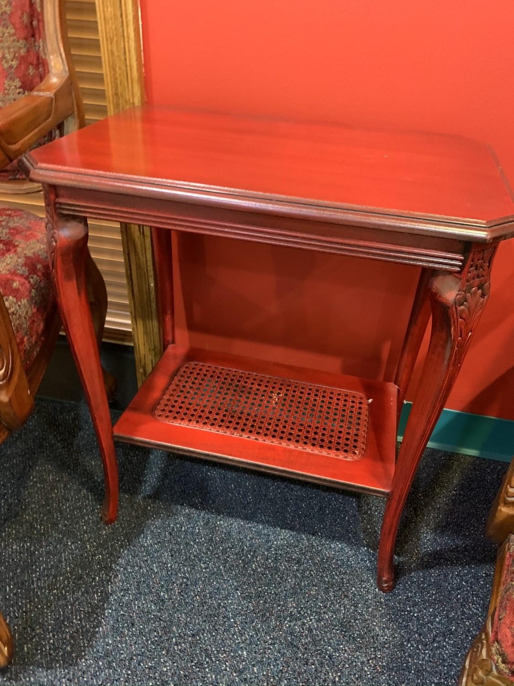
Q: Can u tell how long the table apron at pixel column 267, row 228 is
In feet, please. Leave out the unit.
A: 1.9
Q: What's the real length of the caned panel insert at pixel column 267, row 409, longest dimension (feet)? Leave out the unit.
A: 1.3
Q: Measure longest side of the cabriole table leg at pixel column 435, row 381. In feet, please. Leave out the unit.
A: 1.7
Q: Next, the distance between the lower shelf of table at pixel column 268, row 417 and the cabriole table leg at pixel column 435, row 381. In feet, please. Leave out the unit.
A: 1.3
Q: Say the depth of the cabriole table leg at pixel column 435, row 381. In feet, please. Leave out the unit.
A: 3.5
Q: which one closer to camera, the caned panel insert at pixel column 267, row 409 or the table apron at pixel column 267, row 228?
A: table apron
